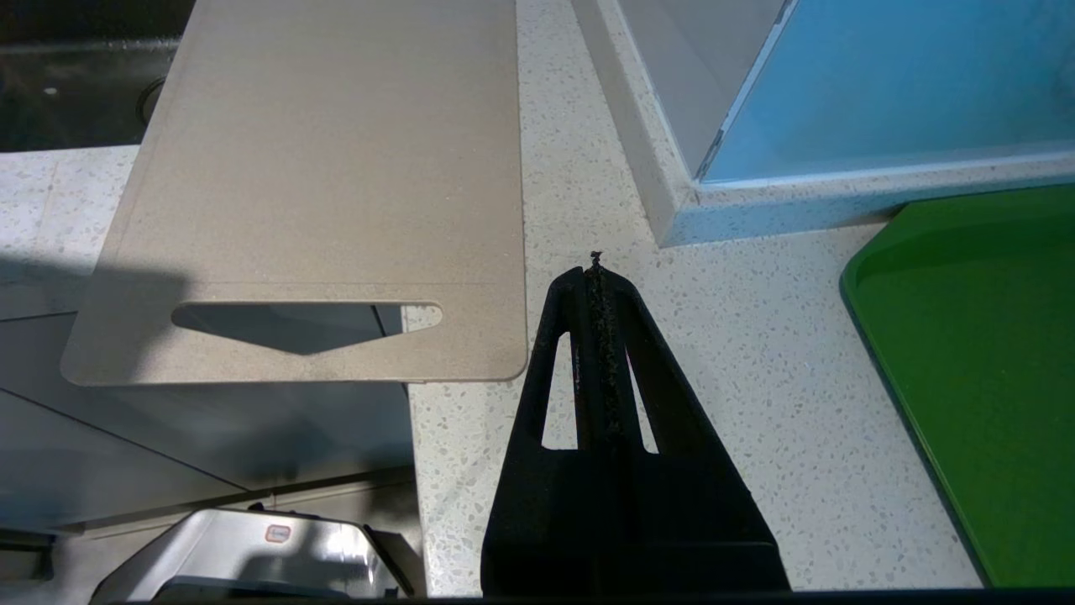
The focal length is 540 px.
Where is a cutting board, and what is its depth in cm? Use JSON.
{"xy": [326, 183], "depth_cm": 36.3}
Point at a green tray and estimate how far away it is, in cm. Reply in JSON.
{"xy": [957, 284], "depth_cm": 37.3}
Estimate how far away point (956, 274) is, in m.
0.376
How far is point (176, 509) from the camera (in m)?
1.030
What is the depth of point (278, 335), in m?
0.322
